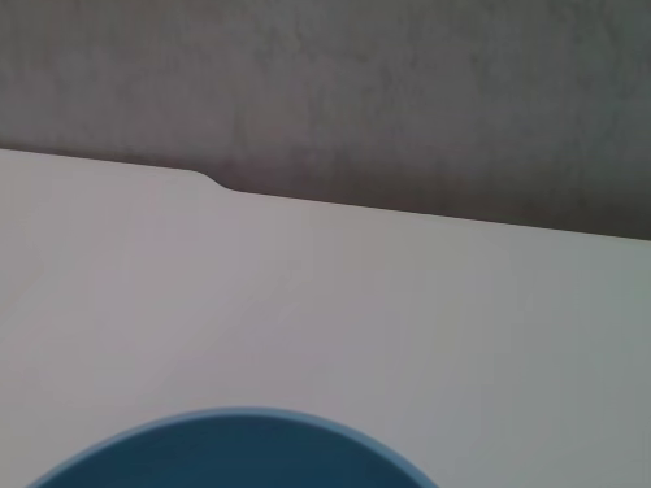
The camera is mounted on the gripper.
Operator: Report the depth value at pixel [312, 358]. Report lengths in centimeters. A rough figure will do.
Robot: 42
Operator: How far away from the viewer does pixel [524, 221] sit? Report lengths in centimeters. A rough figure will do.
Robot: 53
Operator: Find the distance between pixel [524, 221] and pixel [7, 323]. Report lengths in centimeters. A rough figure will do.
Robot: 34
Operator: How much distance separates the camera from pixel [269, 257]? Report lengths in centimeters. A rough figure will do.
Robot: 51
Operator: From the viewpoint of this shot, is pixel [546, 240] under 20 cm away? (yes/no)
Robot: No.
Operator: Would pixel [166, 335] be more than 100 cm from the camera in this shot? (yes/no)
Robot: No.
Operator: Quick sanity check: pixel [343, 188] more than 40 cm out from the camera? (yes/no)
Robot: Yes.
